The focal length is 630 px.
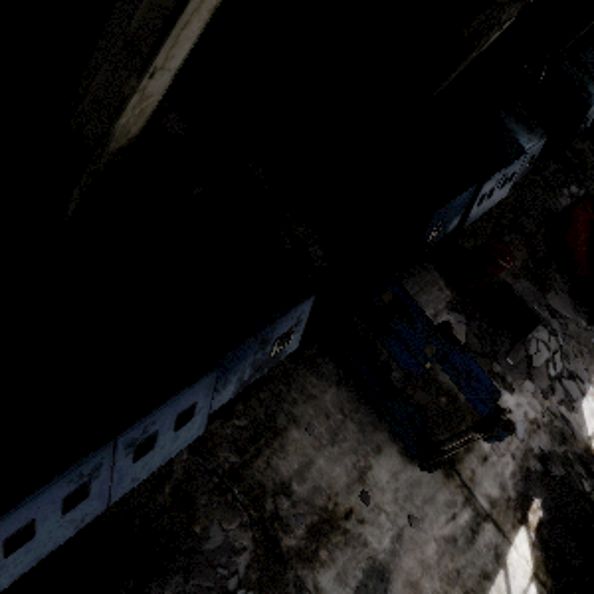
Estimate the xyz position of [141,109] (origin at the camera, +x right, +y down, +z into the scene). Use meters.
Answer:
(-1.37, -1.72, 6.05)

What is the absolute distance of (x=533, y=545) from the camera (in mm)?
8997

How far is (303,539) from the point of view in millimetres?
7141

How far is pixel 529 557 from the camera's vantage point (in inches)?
348

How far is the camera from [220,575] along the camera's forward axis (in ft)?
21.3

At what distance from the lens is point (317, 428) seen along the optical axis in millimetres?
7942

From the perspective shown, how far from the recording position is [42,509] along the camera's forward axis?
14.6 feet

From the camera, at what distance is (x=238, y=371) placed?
6.03 m

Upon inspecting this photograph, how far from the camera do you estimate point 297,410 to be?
26.0ft

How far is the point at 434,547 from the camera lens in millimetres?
8030
